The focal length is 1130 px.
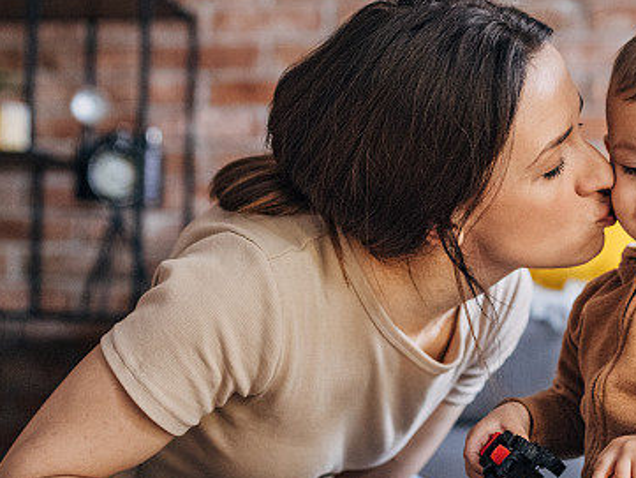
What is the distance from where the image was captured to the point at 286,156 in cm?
114

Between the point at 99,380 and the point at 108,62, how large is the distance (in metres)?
2.29

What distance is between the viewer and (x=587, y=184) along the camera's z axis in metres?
1.07

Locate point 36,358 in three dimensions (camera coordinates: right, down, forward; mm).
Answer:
(-771, 329, 3113)

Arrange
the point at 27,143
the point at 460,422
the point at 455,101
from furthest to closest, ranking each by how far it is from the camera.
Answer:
the point at 27,143
the point at 460,422
the point at 455,101

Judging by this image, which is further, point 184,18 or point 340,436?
point 184,18

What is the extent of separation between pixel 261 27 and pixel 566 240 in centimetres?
215

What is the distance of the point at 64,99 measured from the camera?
3.20m

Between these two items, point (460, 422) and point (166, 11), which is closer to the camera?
point (460, 422)

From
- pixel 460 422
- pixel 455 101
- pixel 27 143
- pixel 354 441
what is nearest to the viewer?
pixel 455 101

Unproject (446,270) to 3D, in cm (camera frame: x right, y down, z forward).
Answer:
(13, 3, 113)

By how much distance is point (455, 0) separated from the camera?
1.12m

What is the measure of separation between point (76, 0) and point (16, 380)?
3.39 ft

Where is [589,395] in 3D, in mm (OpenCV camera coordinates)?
(266, 154, 1090)

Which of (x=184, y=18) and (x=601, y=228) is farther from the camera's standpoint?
(x=184, y=18)

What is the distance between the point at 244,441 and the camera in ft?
3.83

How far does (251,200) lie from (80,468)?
1.07ft

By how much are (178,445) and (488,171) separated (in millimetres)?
450

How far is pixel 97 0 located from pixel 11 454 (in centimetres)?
205

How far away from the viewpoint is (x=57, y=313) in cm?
280

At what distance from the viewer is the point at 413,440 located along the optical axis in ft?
4.44

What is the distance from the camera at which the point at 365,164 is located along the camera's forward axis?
1054 mm

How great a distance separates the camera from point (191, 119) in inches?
123
